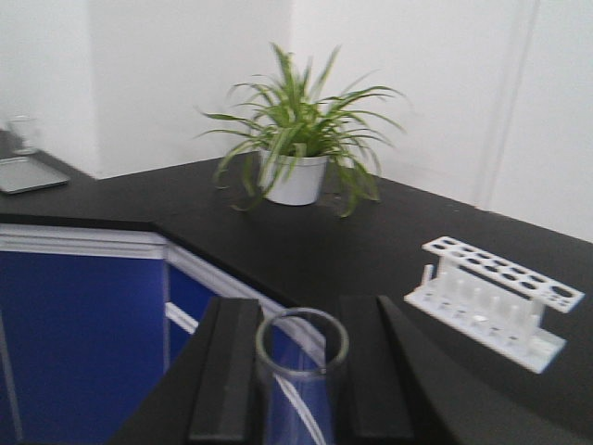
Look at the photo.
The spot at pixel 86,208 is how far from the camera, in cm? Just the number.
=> 100.0
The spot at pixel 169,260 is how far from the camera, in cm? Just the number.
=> 102.4
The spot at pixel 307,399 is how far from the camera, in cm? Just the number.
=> 8.6
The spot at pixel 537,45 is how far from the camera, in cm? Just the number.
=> 108.5
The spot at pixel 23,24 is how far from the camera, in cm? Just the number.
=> 121.4
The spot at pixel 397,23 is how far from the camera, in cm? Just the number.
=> 129.2
